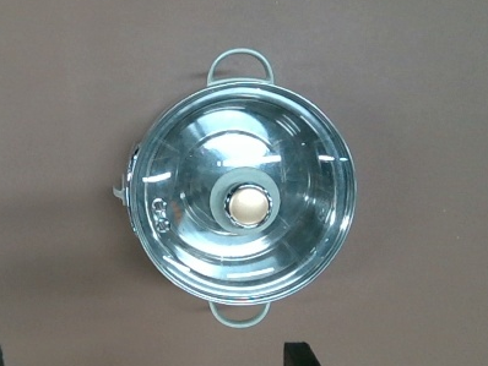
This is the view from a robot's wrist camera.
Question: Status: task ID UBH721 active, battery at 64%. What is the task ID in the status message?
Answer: UBH721

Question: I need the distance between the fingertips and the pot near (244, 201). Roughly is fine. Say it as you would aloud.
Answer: twelve inches

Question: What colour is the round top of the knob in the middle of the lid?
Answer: Cream or light beige

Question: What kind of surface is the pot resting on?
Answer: A plain brown surface

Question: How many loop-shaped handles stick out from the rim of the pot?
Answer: There are two loop-shaped handles.

